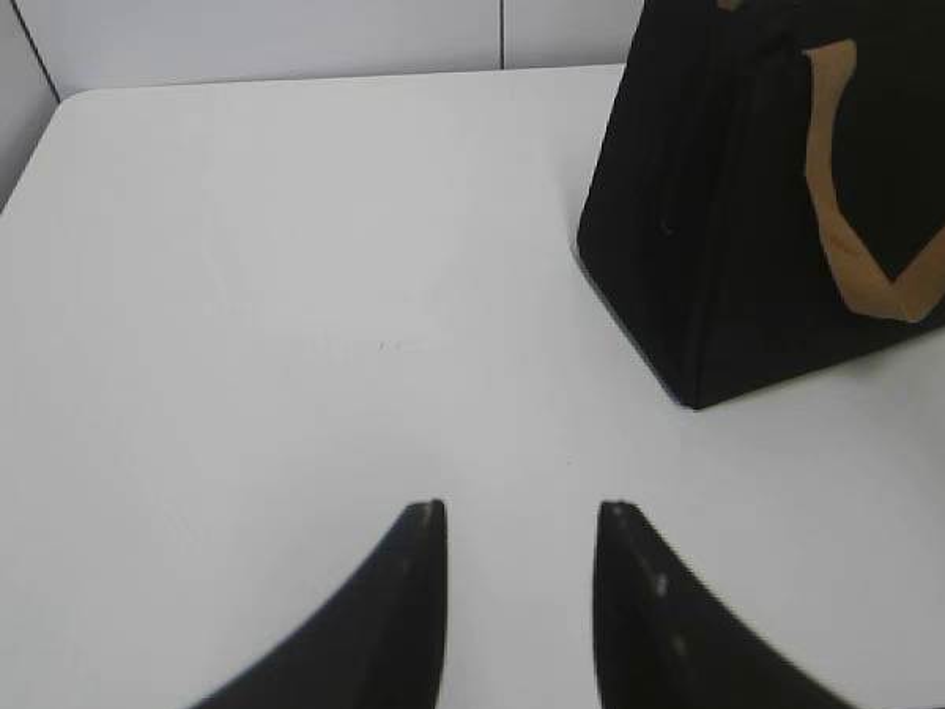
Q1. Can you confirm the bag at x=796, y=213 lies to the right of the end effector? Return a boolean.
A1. true

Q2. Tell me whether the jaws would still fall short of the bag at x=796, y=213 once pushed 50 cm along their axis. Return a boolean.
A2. false

